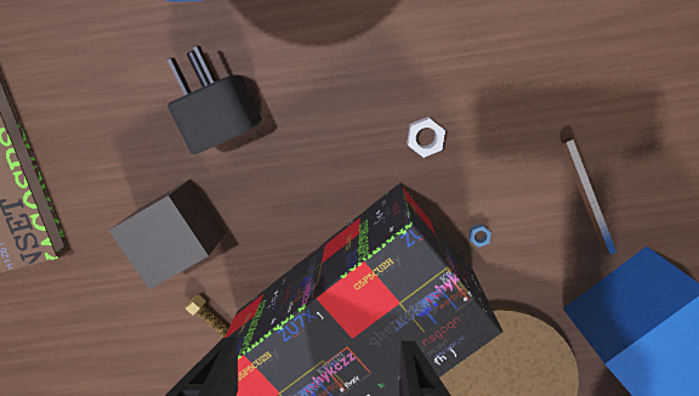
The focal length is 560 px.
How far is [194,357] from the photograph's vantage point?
306mm

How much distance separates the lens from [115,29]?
0.262 m

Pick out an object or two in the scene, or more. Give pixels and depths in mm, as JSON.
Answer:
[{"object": "coaster", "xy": [516, 384], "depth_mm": 301}, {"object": "charger", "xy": [211, 106], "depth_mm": 237}, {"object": "nut", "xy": [431, 147], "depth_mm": 265}, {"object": "bolt", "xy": [206, 315], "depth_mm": 292}, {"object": "block", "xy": [169, 233], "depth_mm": 254}, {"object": "box", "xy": [353, 329], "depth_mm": 227}]

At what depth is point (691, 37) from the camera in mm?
257

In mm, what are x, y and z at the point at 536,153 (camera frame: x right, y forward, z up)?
(91, 273, 22)

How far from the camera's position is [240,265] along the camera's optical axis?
292 mm

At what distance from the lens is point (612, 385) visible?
305 millimetres

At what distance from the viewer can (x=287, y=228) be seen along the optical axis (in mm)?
286

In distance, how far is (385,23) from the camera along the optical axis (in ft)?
0.848

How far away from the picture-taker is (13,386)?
0.314 metres
